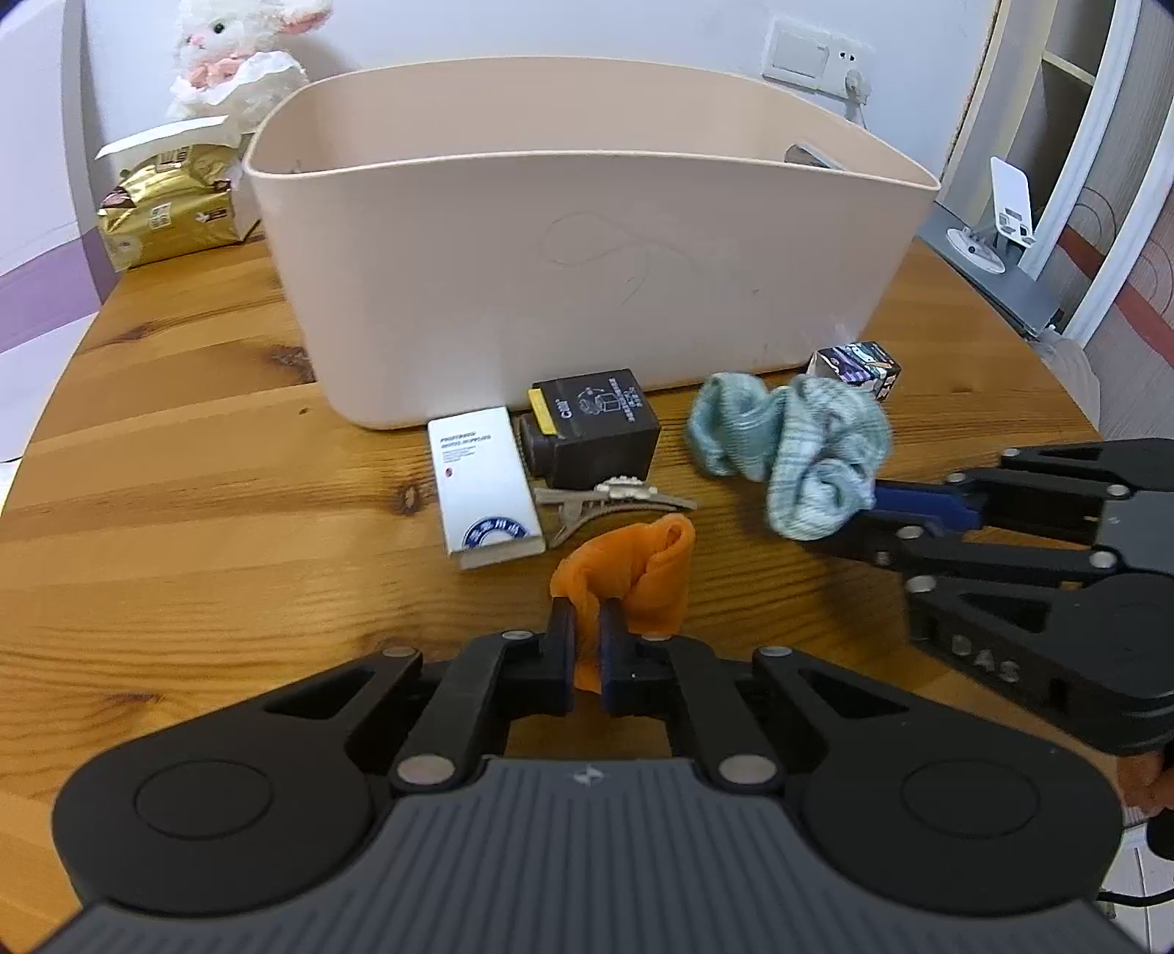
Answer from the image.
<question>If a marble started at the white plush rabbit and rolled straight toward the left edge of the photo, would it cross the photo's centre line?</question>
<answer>No.</answer>
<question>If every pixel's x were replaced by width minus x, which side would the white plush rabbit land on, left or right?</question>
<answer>Right.</answer>
